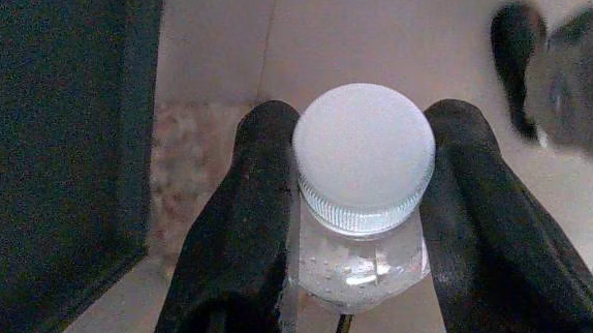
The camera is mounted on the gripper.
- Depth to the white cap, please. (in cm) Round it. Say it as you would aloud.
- Eight centimetres.
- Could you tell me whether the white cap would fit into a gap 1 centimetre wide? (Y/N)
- N.
